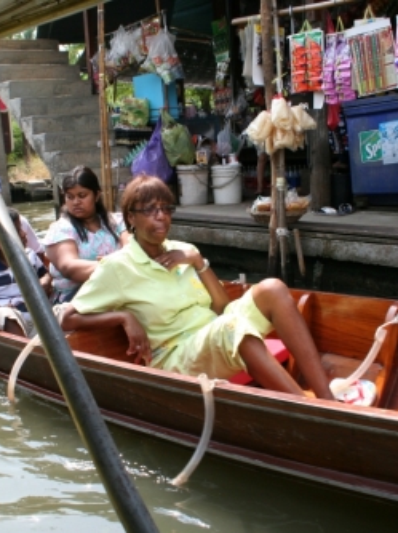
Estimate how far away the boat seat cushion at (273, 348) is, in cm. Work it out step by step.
Endpoints: (280, 339), (238, 384)
Physical size ~ 29.9 cm
Size in the image = sqrt((280 - 238)**2 + (384 - 339)**2) = 62 px
Focal length ~ 730 px
Distance = focal length * physical size / size in the image = 730 * 29.9 / 62 = 352.0 cm
